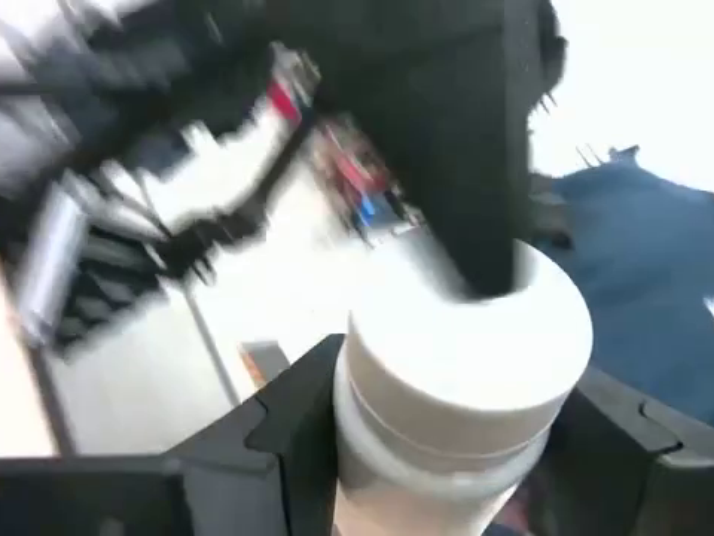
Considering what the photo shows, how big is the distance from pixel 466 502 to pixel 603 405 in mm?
27

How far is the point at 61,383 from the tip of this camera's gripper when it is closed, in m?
0.50

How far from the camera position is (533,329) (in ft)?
0.23

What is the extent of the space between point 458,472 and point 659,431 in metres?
0.03

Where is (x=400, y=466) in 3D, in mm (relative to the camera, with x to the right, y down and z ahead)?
(7, 31, 74)

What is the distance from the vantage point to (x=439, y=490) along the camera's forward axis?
0.245 feet

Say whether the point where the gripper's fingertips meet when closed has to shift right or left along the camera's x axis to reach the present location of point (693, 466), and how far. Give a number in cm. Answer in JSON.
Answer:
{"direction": "right", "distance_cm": 2.0}

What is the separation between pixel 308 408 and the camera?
0.07m

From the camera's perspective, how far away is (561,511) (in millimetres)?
80

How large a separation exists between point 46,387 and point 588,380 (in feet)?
1.69

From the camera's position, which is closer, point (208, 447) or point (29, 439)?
point (208, 447)

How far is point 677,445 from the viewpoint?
5.7 cm

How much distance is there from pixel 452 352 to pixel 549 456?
0.113ft

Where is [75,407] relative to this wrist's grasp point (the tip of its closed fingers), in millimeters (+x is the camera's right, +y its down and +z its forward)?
(-294, 117, 381)

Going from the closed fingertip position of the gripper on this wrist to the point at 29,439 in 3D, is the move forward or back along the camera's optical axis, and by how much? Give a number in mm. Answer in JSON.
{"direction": "forward", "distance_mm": 310}

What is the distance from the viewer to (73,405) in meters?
0.49

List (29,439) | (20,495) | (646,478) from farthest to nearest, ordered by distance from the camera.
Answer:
(29,439)
(646,478)
(20,495)

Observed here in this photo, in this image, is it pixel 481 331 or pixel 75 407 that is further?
pixel 75 407

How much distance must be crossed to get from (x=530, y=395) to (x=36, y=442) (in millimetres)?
481

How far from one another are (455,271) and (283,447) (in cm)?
3.8

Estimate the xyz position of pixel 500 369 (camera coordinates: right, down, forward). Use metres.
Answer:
(0.020, 0.014, 0.066)

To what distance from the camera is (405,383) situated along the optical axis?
6.1 centimetres

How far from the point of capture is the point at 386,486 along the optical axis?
0.08 m

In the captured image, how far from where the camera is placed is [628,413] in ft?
0.22

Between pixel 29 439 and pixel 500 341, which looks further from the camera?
pixel 29 439

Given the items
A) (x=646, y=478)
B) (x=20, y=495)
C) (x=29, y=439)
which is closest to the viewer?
(x=20, y=495)

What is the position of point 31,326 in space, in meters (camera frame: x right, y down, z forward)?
(-0.318, 0.058, 0.491)
